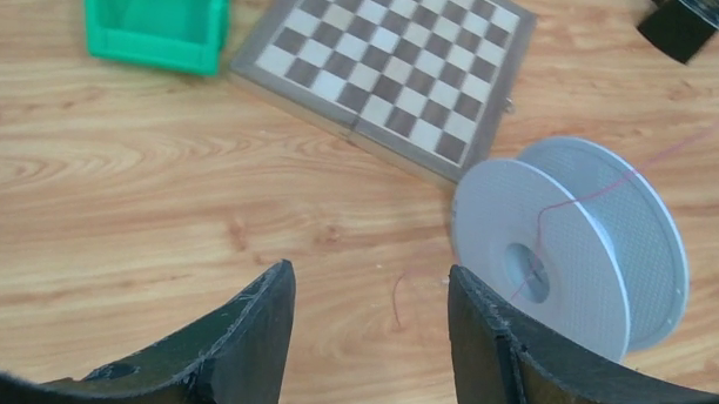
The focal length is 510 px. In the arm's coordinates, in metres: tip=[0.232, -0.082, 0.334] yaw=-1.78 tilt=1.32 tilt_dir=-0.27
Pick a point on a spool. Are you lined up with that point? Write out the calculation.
Spool: at (605, 294)
Spot straight below the gripper: (289, 388)
Error right in the image ≈ 0.198 m
Error up in the image ≈ 0.049 m
Image right, in the arm's axes = (cos(yaw), sin(yaw)) = (cos(-1.78), sin(-1.78)) = (-0.208, -0.978)
Image up, in the arm's axes = (-sin(yaw), cos(yaw)) = (0.978, -0.208)
Move = error right · image right + error up · image up = 0.198 · (-0.208, -0.978) + 0.049 · (0.978, -0.208) = (0.007, -0.204) m
Goal = tip + move = (0.232, -0.082) + (0.007, -0.204) = (0.239, -0.286) m
Distance to move = √(0.007² + (-0.204)²) = 0.204 m
Lined up (within 0.02 m)? 0.204 ≥ 0.02, so no
